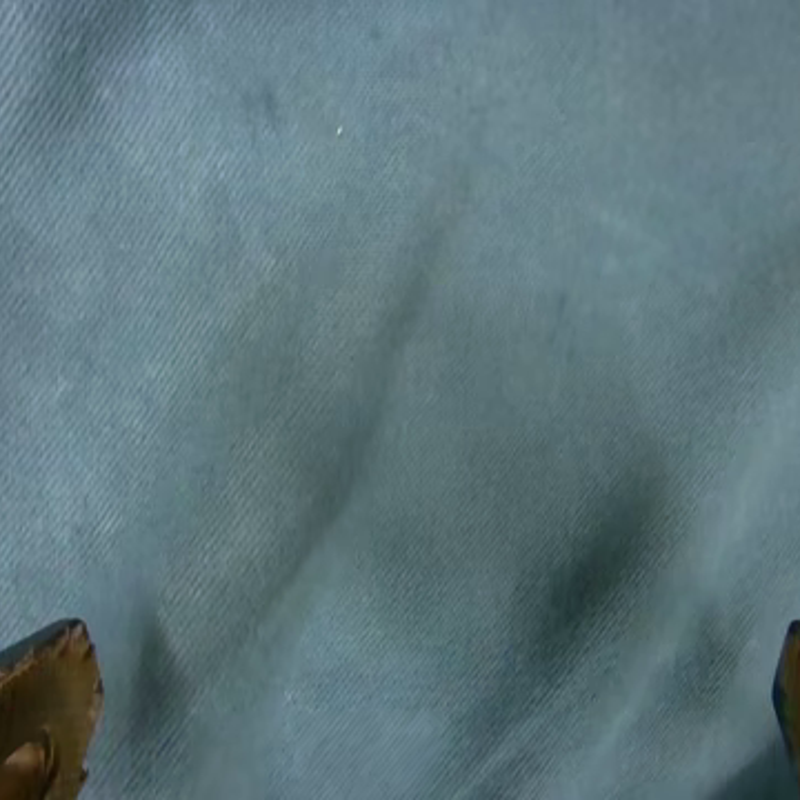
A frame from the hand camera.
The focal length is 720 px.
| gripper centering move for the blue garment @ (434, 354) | 0.1 cm to the left and 1.6 cm up |
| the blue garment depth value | 14.8 cm |
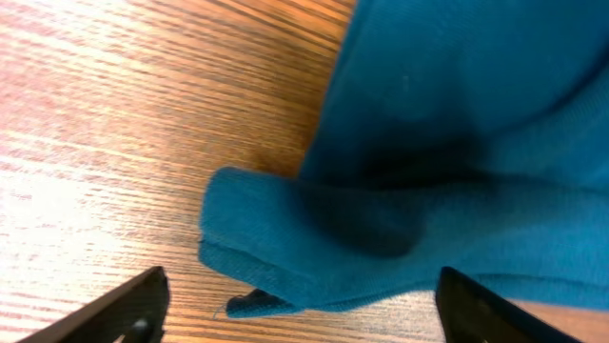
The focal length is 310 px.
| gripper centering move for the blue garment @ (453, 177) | 6.5 cm to the right and 1.1 cm up |
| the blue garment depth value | 13.4 cm |
